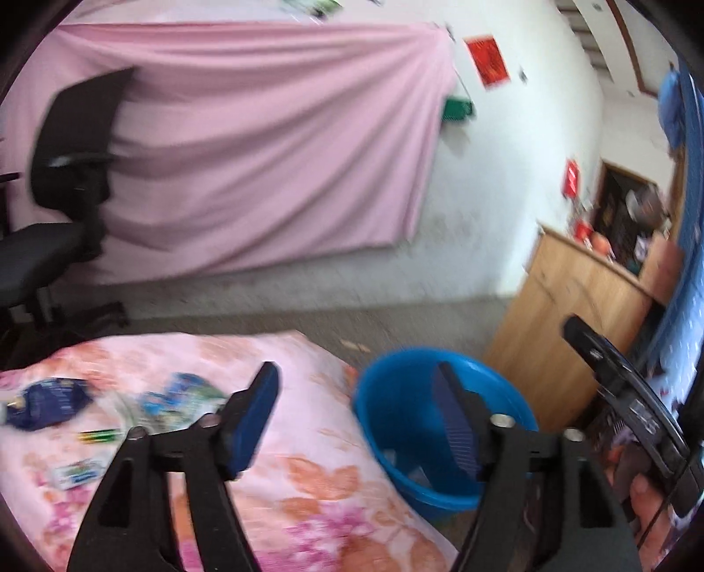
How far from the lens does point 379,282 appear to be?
1.423 metres

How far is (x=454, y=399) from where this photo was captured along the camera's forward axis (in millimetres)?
85

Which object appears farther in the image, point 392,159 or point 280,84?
point 392,159

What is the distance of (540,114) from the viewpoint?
1.315m

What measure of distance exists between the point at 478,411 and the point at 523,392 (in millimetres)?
839

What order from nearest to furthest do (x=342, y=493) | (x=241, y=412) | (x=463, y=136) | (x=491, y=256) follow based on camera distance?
1. (x=241, y=412)
2. (x=342, y=493)
3. (x=463, y=136)
4. (x=491, y=256)

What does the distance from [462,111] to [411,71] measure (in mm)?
283

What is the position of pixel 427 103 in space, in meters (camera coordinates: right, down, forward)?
(0.319, -0.838, 0.922)

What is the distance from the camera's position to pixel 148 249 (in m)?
0.754

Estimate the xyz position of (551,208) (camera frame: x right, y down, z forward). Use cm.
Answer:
(188.4, -83.9, 195.5)

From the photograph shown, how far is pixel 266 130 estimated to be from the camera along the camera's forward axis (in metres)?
0.757

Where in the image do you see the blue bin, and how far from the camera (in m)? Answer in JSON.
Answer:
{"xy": [409, 423], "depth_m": 0.461}

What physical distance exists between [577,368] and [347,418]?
705 mm

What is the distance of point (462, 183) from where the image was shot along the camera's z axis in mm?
1333

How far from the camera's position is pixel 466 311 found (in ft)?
5.673

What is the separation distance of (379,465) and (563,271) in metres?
0.710

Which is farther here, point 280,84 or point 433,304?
point 433,304

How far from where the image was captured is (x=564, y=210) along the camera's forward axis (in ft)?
6.924
